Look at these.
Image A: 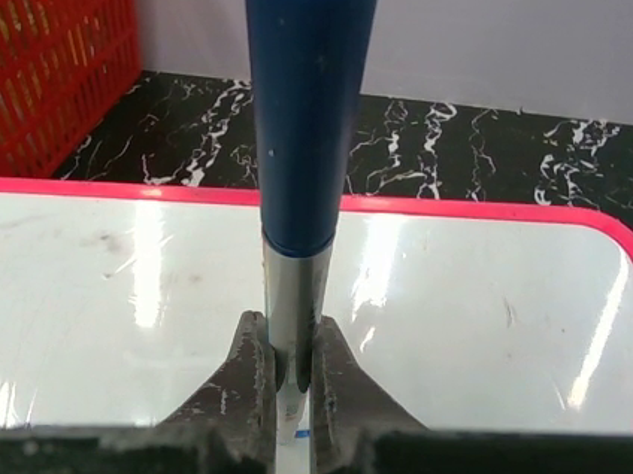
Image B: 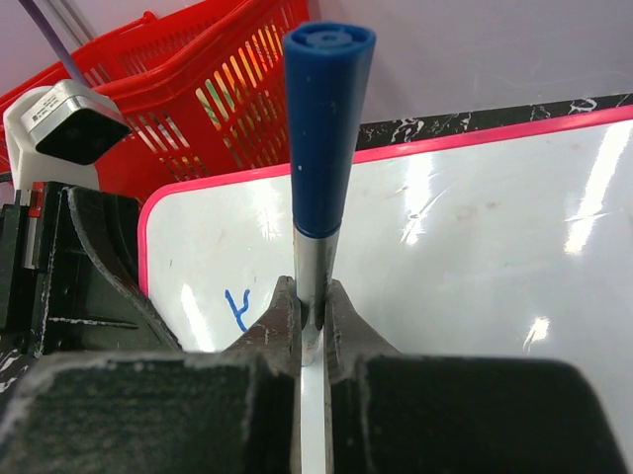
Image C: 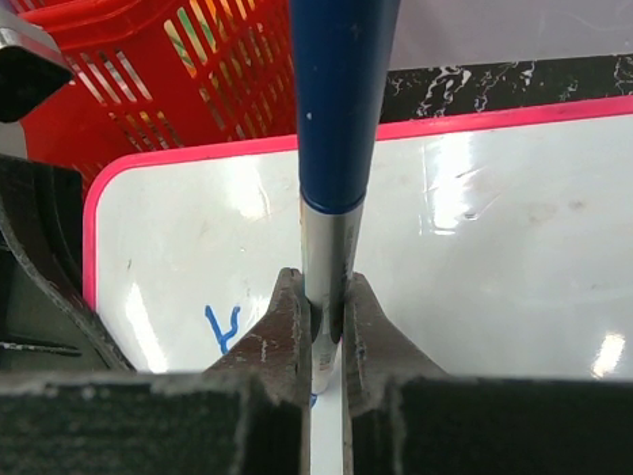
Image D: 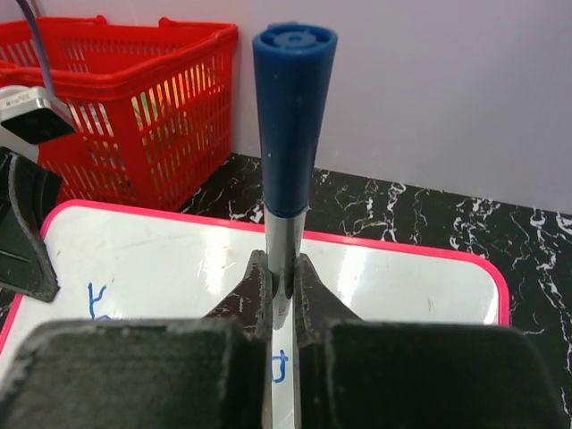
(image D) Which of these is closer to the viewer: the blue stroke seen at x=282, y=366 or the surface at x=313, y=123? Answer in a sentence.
Checking the blue stroke seen at x=282, y=366 against the surface at x=313, y=123, the one with less depth is the surface at x=313, y=123.

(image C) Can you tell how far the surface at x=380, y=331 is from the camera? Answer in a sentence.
From the lens, the surface at x=380, y=331 is about 101 millimetres away.

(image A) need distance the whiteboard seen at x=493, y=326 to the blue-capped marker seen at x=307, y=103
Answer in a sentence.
From the whiteboard seen at x=493, y=326 to the blue-capped marker seen at x=307, y=103 it is 160 millimetres.

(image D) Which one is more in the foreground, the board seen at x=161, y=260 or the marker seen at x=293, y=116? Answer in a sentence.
Of the board seen at x=161, y=260 and the marker seen at x=293, y=116, the lower depth value goes to the marker.

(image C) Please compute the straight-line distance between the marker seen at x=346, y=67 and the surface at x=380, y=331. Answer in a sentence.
The distance of the marker seen at x=346, y=67 from the surface at x=380, y=331 is about 60 millimetres.

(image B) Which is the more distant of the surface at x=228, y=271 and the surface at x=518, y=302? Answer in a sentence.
Comparing the surface at x=228, y=271 with the surface at x=518, y=302, the object at greater depth is the surface at x=228, y=271.

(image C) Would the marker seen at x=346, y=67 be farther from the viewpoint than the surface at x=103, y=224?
no

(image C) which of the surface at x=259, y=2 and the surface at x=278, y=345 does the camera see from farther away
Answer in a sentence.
Measured from the camera, the farther of the surface at x=259, y=2 and the surface at x=278, y=345 is the surface at x=259, y=2.

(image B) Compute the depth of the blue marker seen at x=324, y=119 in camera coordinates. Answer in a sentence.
The camera sees the blue marker seen at x=324, y=119 at a depth of 54 millimetres.

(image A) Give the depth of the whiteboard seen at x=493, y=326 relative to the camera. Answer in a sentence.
The estimated depth of the whiteboard seen at x=493, y=326 from the camera is 200 millimetres.

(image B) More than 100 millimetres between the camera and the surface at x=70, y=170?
yes

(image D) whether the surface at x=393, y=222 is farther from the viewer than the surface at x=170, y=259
yes

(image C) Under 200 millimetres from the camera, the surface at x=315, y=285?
yes

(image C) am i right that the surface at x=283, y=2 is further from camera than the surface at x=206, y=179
yes

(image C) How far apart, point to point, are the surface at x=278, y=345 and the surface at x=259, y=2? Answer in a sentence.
The straight-line distance between the surface at x=278, y=345 and the surface at x=259, y=2 is 389 millimetres.

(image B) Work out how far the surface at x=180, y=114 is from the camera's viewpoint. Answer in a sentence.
Along the camera's viewing axis, the surface at x=180, y=114 is 331 millimetres out.

